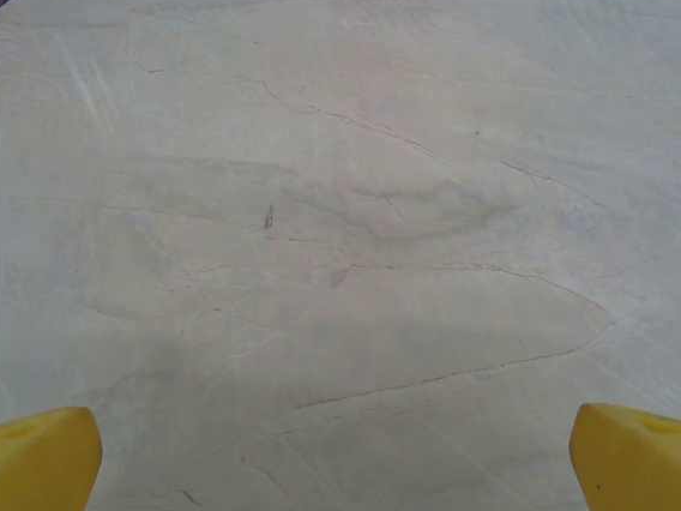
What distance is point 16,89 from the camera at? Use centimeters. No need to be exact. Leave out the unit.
25
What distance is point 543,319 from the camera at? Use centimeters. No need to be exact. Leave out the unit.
17
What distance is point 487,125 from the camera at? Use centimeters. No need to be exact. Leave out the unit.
24
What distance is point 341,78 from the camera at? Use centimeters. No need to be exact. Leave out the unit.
27
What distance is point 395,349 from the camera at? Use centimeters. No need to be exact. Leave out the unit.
16
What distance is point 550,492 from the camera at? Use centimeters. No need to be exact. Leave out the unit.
14
